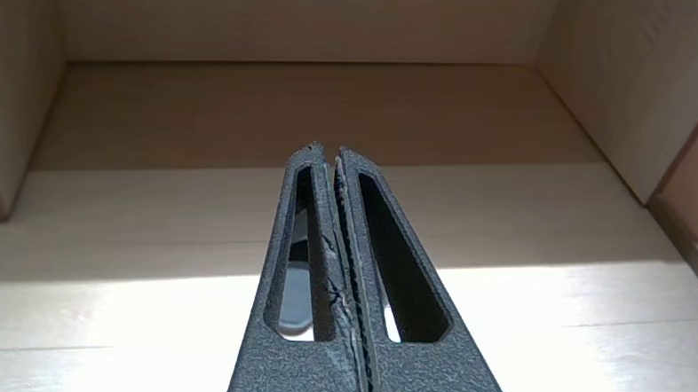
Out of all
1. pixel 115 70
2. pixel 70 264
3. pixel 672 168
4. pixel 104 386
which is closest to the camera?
pixel 104 386

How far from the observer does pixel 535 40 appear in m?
1.47

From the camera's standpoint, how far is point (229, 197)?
1040 millimetres

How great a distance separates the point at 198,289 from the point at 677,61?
2.992 feet

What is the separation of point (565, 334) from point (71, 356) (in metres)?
0.73

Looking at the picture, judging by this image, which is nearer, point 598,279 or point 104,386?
point 104,386

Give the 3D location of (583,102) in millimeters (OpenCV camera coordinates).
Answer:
(514, -209, 1321)

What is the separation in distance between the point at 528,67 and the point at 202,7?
82.9cm

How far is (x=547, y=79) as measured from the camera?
1.46m

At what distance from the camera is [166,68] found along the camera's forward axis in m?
1.31

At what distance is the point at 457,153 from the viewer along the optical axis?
3.989 feet

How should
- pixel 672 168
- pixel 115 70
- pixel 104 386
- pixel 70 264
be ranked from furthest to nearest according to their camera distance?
pixel 115 70 → pixel 672 168 → pixel 70 264 → pixel 104 386

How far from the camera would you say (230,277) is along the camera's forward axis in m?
0.91

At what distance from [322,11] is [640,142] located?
2.353 ft

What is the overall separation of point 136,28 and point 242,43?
0.813ft

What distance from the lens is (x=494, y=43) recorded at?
1.46 metres

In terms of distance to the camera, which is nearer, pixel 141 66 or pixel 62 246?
pixel 62 246

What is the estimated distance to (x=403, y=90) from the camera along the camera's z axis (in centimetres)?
136.7

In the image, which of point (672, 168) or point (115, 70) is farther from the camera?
point (115, 70)

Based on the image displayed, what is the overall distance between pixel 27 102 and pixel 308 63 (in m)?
0.65

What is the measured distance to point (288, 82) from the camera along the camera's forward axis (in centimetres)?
132.9

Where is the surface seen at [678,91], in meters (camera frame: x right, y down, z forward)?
(0.572, -0.184, 1.061)

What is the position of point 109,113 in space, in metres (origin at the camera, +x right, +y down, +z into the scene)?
(-0.511, -0.176, 1.167)
